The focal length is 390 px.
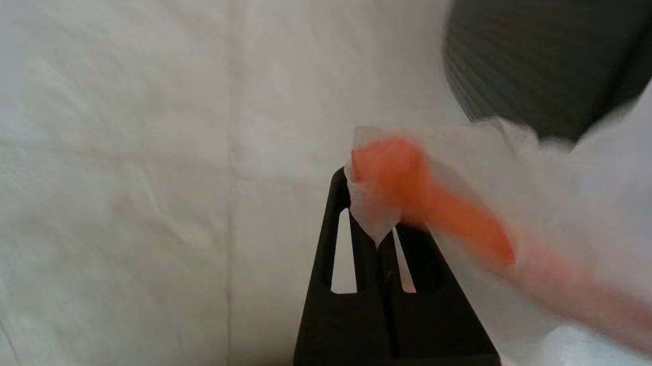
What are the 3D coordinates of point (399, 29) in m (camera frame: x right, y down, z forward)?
(0.062, -0.130, 0.333)

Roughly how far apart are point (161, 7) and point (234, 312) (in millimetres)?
359

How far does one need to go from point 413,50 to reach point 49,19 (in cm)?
31.3

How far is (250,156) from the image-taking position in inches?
15.48

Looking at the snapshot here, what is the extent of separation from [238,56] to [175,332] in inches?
15.08

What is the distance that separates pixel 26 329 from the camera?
0.534m

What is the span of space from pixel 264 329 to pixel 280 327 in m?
0.022

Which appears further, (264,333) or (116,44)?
(264,333)

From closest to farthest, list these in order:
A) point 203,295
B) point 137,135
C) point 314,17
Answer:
1. point 314,17
2. point 137,135
3. point 203,295

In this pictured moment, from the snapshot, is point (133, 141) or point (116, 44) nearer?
point (116, 44)

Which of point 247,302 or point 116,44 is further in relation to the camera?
point 247,302

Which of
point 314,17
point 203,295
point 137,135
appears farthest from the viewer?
point 203,295

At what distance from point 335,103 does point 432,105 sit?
9.0 cm

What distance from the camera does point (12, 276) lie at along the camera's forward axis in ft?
1.589

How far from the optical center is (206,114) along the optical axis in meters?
0.375

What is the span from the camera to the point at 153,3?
0.330 metres

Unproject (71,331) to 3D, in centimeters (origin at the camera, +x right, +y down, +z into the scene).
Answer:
(-35.1, 20.5, 53.3)

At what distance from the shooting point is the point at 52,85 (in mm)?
365

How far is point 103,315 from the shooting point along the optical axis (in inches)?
20.31

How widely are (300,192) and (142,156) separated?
0.540ft

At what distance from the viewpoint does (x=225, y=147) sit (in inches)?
15.33

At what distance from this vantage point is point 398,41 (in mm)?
337

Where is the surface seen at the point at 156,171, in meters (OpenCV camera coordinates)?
(-0.176, -0.012, 0.406)
